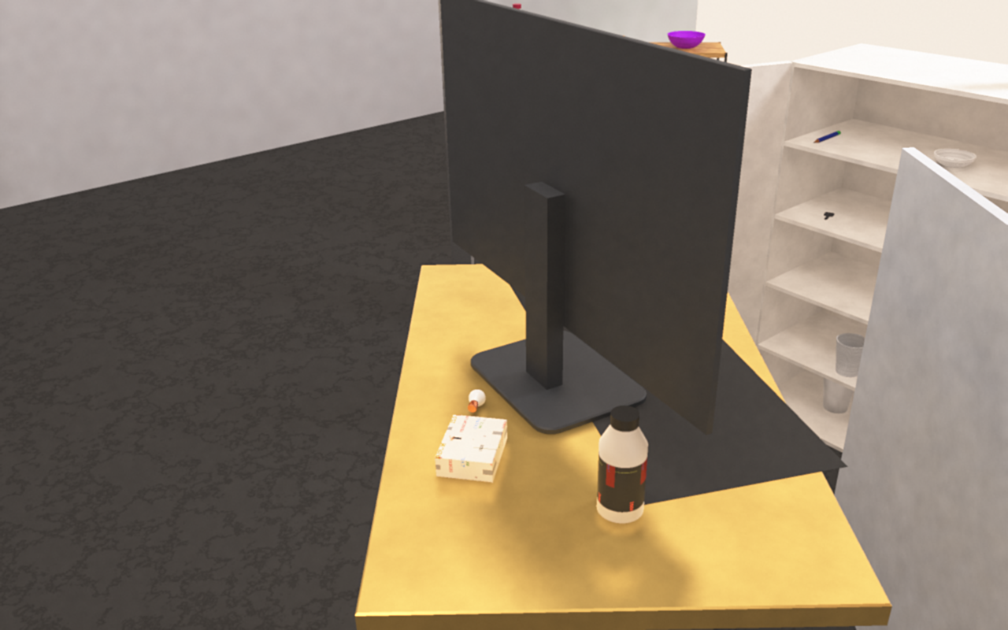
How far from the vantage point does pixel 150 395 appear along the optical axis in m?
2.519

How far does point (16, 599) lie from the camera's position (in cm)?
182.9

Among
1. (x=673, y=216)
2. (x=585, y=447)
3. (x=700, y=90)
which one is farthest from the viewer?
(x=585, y=447)

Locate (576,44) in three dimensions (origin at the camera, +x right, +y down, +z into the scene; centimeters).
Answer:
(7.9, -29.6, 96.2)

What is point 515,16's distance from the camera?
106.2 centimetres

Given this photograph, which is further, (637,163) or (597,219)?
(597,219)

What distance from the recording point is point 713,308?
861mm

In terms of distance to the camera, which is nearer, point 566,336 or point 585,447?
point 585,447

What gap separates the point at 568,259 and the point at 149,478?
152.9 cm

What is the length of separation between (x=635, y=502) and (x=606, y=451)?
7.1cm

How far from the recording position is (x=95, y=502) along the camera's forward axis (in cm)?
210.4

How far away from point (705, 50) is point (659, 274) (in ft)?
7.199

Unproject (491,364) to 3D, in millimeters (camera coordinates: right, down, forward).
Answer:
(-18, 69, 1233)

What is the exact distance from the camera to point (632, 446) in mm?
910

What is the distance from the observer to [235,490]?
6.998 ft

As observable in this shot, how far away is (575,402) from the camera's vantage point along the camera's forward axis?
1144 millimetres

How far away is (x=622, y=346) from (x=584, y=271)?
0.342 feet

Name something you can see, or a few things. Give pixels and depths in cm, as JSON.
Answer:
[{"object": "bottle", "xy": [622, 467], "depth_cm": 91.5}, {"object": "bulb", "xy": [476, 400], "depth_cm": 114.1}]
